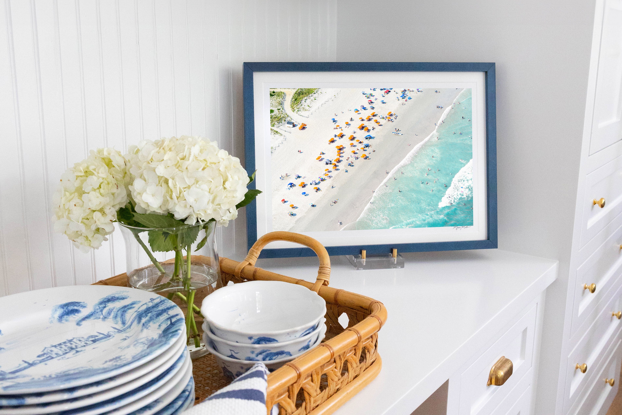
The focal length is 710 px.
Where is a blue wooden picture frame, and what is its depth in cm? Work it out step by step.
Pixel: (375, 68)
Opposite edges: (244, 131), (496, 170)
Span in pixels = sqrt((496 - 244)^2 + (170 - 131)^2) = 255 px
Actual span: about 48.4 cm
Distance from the camera = focal length * actual span / span in pixels = 710 * 48.4 / 255 = 134.8 cm
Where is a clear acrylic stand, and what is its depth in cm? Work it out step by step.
Pixel: (376, 261)
Opposite edges: (347, 259), (403, 261)
Span in pixels = sqrt((403 - 347)^2 + (261 - 259)^2) = 56 px
Actual span: about 10.7 cm
Distance from the camera = focal length * actual span / span in pixels = 710 * 10.7 / 56 = 135.7 cm
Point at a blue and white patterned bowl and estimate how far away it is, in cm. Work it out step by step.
Pixel: (263, 311)
Opposite edges: (201, 312), (325, 310)
Span in pixels = sqrt((325 - 201)^2 + (312 - 310)^2) = 124 px
Actual span: about 17.4 cm
Distance from the camera = focal length * actual span / span in pixels = 710 * 17.4 / 124 = 99.6 cm
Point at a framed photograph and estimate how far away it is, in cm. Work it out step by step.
Pixel: (372, 155)
Opposite edges: (246, 144), (496, 165)
Span in pixels = sqrt((496 - 246)^2 + (165 - 144)^2) = 251 px
Actual span: about 47.9 cm
Distance from the camera = focal length * actual span / span in pixels = 710 * 47.9 / 251 = 135.5 cm
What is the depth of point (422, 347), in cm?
107.0
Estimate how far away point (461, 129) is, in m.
1.388
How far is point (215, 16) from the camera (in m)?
1.335
